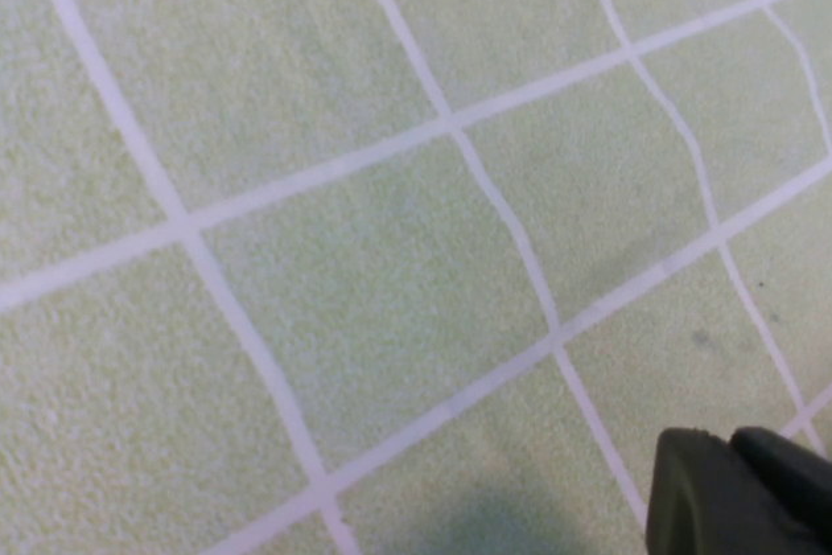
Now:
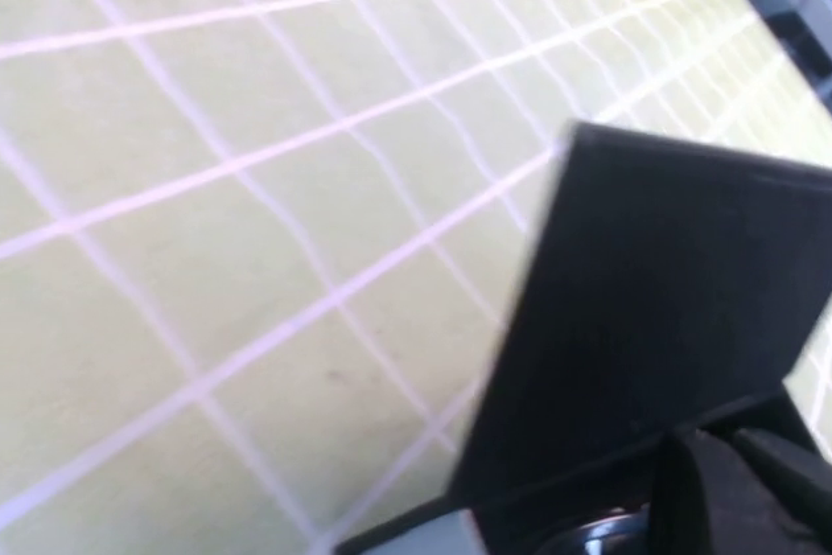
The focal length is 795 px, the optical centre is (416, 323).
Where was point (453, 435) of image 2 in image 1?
[822, 426]
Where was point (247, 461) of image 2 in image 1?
[597, 432]
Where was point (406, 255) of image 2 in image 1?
[807, 186]
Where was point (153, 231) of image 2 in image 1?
[535, 137]
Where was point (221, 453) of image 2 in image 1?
[571, 419]
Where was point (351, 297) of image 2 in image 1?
[737, 238]
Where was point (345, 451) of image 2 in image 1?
hidden
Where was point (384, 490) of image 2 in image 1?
hidden
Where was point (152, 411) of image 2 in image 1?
[509, 361]
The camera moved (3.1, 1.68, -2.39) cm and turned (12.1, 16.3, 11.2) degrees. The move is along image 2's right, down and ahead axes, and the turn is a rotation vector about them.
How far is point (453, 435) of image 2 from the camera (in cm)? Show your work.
Same point in image 1: (822, 426)
Lens distortion: small
Without the rotation = (822, 426) rotated by (-12.1, -16.3, -11.2) degrees = (604, 528)
Parallax in x = 604 − 453 = 151 px
Pixels from centre = 604 − 416 = 188 px
Depth = (focal length × move right − pixels from centre × move ahead) ÷ parallax = (795 × 3.1 − 188 × (-2.39)) ÷ 151 = (2464.5 − (-449.32)) ÷ 151 = 2913.82 ÷ 151 = 19.3 cm
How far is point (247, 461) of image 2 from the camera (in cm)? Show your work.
Same point in image 1: (597, 432)
Lens distortion: small
Without the rotation = (597, 432) rotated by (-12.1, -16.3, -11.2) degrees = (406, 589)
Parallax in x = 406 − 247 = 159 px
Pixels from centre = 406 − 416 = -10 px
Depth = (focal length × move right − pixels from centre × move ahead) ÷ parallax = (795 × 3.1 − (-10) × (-2.39)) ÷ 159 = (2464.5 − 23.9) ÷ 159 = 2440.6 ÷ 159 = 15.3 cm
